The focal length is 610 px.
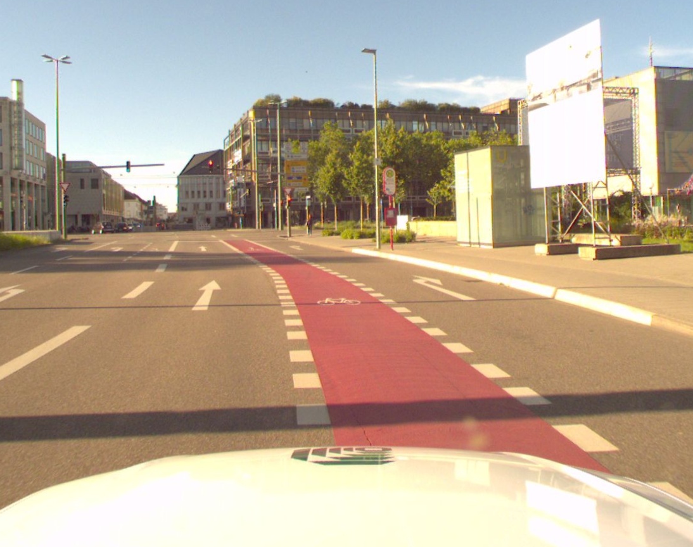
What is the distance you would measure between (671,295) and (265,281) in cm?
859

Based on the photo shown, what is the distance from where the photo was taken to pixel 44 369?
6.23 meters

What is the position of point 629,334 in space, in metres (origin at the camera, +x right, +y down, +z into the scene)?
(3.59, 0.74, 8.04)

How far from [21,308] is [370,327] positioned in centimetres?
617

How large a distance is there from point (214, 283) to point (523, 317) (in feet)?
24.7

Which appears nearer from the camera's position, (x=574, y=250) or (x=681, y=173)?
(x=574, y=250)

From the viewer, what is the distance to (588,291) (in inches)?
422

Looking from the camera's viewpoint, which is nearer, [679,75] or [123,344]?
[123,344]

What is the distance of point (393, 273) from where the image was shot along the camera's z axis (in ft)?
54.0

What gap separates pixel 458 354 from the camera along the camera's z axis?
694cm

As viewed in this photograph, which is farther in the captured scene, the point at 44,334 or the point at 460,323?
the point at 460,323

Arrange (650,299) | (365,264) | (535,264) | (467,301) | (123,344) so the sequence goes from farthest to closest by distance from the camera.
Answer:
(365,264) → (535,264) → (467,301) → (650,299) → (123,344)

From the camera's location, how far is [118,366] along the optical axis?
6.43 metres

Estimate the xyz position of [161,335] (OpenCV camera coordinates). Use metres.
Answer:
(-2.42, 0.77, 8.06)

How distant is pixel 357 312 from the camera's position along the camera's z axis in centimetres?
991

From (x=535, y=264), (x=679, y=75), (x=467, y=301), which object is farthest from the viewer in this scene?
(x=679, y=75)

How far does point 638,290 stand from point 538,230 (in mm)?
15179

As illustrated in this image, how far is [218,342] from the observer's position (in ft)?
24.9

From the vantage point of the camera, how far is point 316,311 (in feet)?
32.4

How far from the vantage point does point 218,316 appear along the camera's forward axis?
948 centimetres

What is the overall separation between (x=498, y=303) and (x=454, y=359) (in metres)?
4.43

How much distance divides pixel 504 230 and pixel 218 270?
42.4 feet

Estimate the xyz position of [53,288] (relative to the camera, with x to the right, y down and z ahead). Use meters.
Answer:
(-6.40, 0.29, 13.33)
